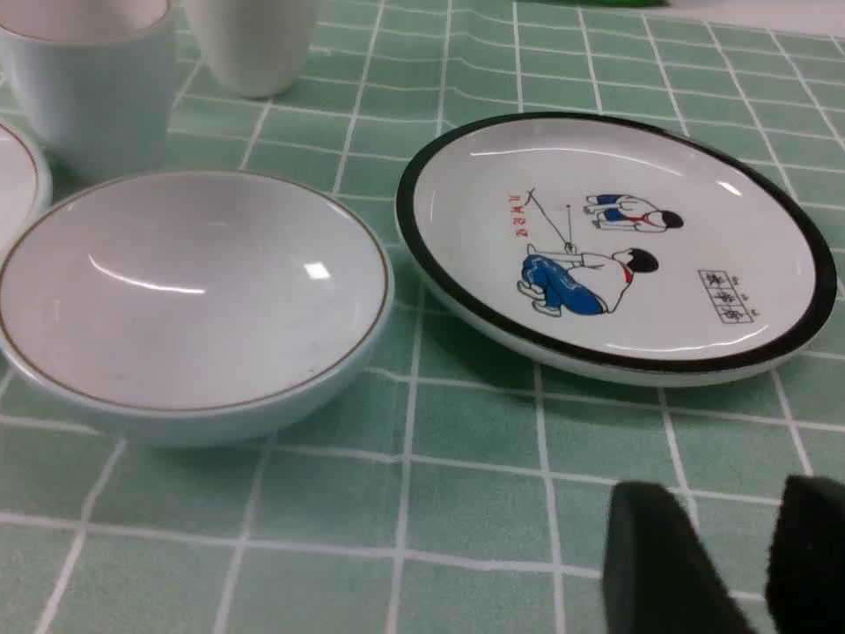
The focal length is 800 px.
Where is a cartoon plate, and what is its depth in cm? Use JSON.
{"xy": [617, 246], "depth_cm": 39.4}
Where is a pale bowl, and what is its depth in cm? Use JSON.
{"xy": [191, 299], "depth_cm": 30.9}
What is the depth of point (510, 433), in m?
0.314
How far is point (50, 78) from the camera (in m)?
0.366
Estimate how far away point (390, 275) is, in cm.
31.2
